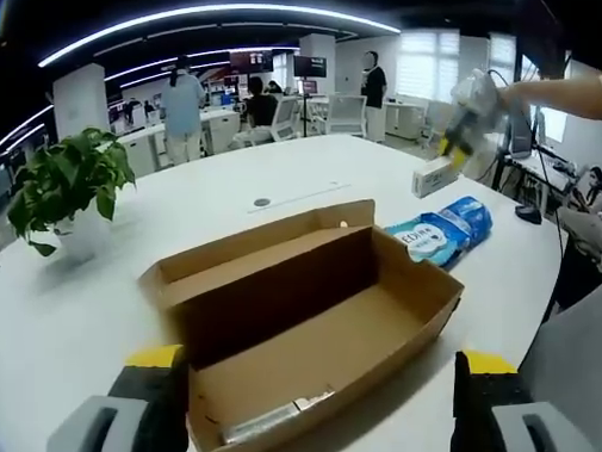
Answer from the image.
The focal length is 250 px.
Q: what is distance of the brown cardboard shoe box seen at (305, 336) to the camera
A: Approximately 11.3 inches
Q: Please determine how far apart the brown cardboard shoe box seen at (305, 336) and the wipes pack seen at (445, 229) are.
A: Approximately 12.6 inches
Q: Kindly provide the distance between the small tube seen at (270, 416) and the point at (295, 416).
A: Approximately 2.4 inches
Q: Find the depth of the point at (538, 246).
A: Approximately 15.6 inches
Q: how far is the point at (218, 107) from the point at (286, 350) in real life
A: Approximately 204.3 inches
